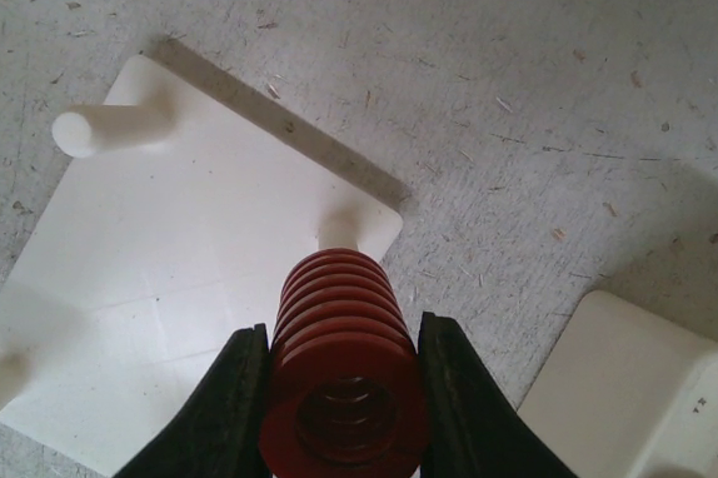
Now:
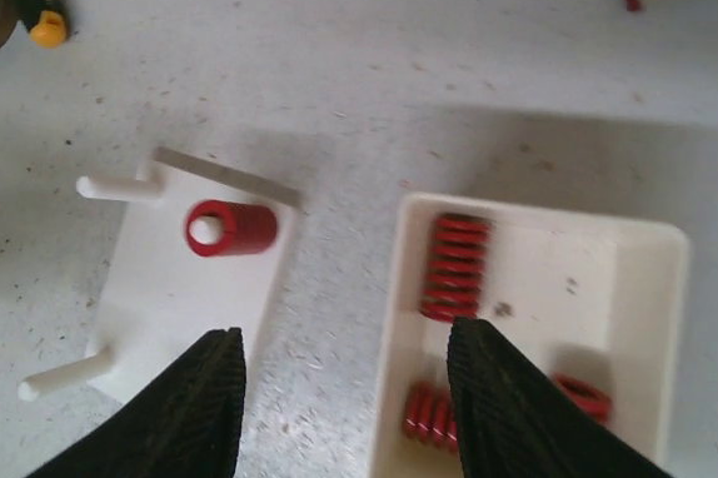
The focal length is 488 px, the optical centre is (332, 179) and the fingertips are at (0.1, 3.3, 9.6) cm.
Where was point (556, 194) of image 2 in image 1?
out of view
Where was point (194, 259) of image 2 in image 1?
[208, 250]
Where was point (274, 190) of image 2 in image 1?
[372, 183]
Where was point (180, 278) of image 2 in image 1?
[179, 274]
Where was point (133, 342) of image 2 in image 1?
[69, 355]
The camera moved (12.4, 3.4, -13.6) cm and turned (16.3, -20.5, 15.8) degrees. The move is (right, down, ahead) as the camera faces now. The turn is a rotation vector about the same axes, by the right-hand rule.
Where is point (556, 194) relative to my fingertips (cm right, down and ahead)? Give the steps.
Same point in image 1: out of view, so can't triangulate
Depth by eye ≈ 25.5 cm
Right of the camera = (x − centre x) × depth ÷ focal length = (556 − 332) × 25.5 ÷ 488 = 11.7 cm
Down from the camera = (y − centre y) × depth ÷ focal length = (194 − 179) × 25.5 ÷ 488 = 0.8 cm
From the fingertips = (right, down, depth) − fingertips = (11.7, 0.8, 25.5) − (0.1, 3.3, 9.6) = (11.6, -2.5, 15.9) cm
Between the fingers? no
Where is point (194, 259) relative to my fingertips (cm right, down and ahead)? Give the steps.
Same point in image 1: (208, 250)
Lens distortion: small
Without the rotation = (208, 250) rotated by (-16.3, 20.5, -15.8) degrees = (427, 409)
Disparity in x = 427 − 194 = 233 px
Pixels from centre = 427 − 332 = 95 px
Depth = (focal length × move right − pixels from centre × move ahead) ÷ disparity = (488 × 12.4 − 95 × (-13.6)) ÷ 233 = (6051.2 − (-1292)) ÷ 233 = 7343.2 ÷ 233 = 31.5 cm
Right of the camera = (x − centre x) × depth ÷ focal length = (194 − 332) × 31.5 ÷ 488 = -8.9 cm
Down from the camera = (y − centre y) × depth ÷ focal length = (259 − 179) × 31.5 ÷ 488 = 5.2 cm
From the fingertips = (right, down, depth) − fingertips = (-8.9, 5.2, 31.5) − (0.1, 3.3, 9.6) = (-9.0, 1.9, 21.9) cm
Between the fingers? no
